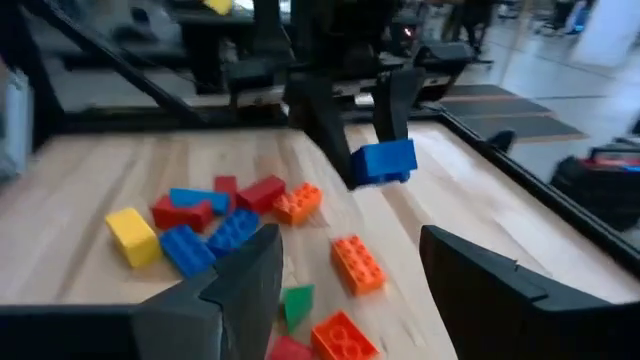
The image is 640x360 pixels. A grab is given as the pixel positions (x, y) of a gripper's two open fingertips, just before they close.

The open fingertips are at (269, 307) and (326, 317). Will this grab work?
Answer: Yes

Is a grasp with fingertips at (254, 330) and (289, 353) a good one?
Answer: No

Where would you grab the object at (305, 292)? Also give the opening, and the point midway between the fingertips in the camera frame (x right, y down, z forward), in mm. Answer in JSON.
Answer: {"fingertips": [[278, 301], [312, 323]], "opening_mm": 38, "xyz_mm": [-27, 115, 290]}

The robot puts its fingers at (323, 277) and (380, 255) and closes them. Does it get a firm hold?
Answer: Yes

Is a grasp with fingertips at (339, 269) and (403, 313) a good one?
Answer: No

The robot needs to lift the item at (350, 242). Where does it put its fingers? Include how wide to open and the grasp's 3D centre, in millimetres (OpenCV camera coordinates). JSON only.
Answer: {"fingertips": [[326, 279], [385, 262]], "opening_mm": 68, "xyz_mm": [33, 91, 336]}

